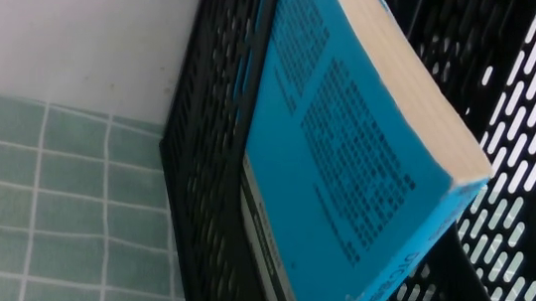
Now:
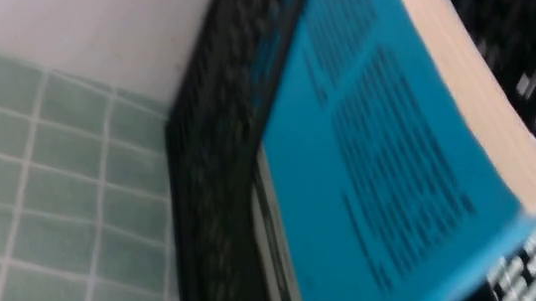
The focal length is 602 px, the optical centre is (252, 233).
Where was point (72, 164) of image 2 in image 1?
[78, 186]
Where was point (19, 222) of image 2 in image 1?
[34, 241]
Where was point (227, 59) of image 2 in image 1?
[210, 79]
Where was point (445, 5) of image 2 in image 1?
[384, 20]
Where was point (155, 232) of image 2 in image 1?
[158, 241]
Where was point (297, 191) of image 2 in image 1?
[278, 189]
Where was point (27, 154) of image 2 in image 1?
[35, 182]
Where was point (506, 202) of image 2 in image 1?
[439, 177]
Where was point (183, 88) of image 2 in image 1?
[173, 109]
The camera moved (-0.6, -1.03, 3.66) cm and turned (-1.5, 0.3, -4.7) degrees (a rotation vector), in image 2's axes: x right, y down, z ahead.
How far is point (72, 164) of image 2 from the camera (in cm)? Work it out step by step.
In image 1: (78, 186)
Lens distortion: small
Corrected for the turn = (78, 186) rotated by (1.5, -0.3, 4.7) degrees = (79, 156)
Parallax in y = 156 - 164 = -8 px, too small to triangulate
Depth ~ 41.5 cm
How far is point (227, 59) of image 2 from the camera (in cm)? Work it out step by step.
In image 1: (210, 79)
Lens distortion: small
Corrected for the turn = (210, 79) rotated by (1.5, -0.3, 4.7) degrees = (220, 59)
Parallax in x = 220 - 227 = -7 px, too small to triangulate
Depth ~ 35.2 cm
